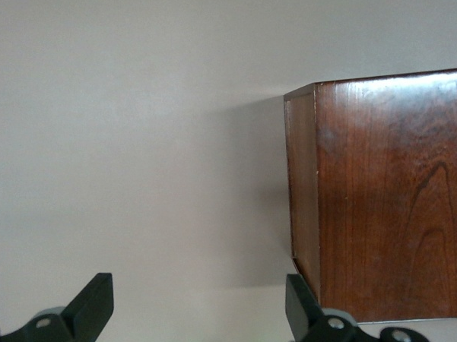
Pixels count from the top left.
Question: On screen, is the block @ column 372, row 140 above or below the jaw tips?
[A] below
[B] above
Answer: B

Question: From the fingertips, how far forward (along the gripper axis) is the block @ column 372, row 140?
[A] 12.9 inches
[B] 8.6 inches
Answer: B

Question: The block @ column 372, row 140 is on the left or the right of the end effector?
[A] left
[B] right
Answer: B

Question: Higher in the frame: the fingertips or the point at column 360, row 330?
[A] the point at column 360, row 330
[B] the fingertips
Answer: B

